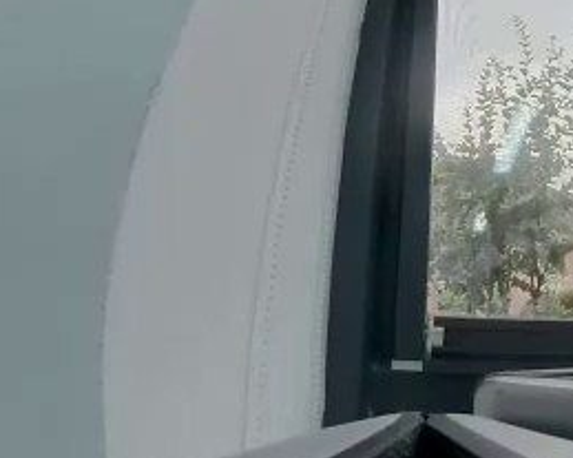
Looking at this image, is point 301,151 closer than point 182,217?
No

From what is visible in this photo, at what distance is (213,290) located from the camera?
0.16 metres

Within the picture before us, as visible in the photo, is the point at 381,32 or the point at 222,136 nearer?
the point at 222,136

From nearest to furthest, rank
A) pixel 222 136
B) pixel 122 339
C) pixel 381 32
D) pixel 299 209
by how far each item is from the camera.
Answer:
pixel 122 339 < pixel 222 136 < pixel 299 209 < pixel 381 32

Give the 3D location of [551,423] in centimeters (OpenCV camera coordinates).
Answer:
(7.2, 5.7, 6.5)

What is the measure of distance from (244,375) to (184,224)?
0.294ft

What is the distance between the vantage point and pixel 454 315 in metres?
0.30

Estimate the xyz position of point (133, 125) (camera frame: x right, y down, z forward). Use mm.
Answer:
(-55, -36, 122)

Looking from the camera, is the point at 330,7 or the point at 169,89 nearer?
the point at 169,89

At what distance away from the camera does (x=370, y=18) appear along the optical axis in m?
0.37

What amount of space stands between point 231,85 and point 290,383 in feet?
0.63

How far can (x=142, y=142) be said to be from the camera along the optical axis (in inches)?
4.73

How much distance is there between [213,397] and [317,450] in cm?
8.9

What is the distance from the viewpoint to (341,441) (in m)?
0.08

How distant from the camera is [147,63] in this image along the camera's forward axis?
0.13m

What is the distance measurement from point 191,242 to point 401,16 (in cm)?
42.2

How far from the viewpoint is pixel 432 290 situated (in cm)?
31.7

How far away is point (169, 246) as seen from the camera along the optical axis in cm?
13.5

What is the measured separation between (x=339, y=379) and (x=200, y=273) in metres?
0.20

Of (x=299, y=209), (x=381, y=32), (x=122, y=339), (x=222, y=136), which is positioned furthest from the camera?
(x=381, y=32)

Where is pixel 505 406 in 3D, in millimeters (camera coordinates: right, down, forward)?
(62, 55, 77)

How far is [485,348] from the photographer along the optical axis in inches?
10.64
